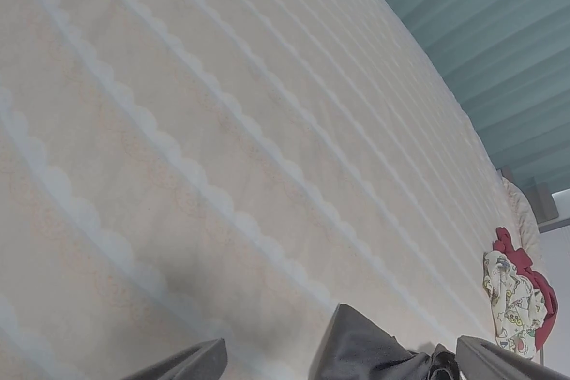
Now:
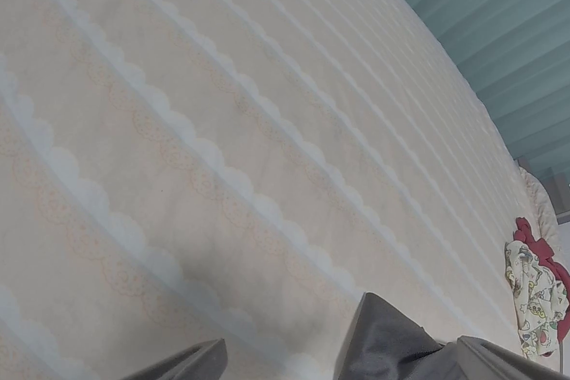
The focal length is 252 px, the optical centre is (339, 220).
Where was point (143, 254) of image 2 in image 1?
[131, 268]
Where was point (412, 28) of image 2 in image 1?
[400, 40]
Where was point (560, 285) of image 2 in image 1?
[538, 294]
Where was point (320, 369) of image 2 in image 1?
[294, 375]
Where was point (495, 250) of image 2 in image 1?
[473, 261]
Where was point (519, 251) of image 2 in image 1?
[497, 261]
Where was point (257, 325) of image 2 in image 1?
[235, 334]
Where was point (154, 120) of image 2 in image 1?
[141, 140]
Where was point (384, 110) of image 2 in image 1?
[365, 126]
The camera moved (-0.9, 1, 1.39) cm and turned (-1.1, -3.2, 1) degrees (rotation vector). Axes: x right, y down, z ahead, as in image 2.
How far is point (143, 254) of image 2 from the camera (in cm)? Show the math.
In image 1: (131, 268)
Lens distortion: too large to triangulate
Estimated depth ~ 11.9 cm
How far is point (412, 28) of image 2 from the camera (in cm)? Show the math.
In image 1: (400, 40)
Lens distortion: too large to triangulate
Estimated depth ~ 70.4 cm
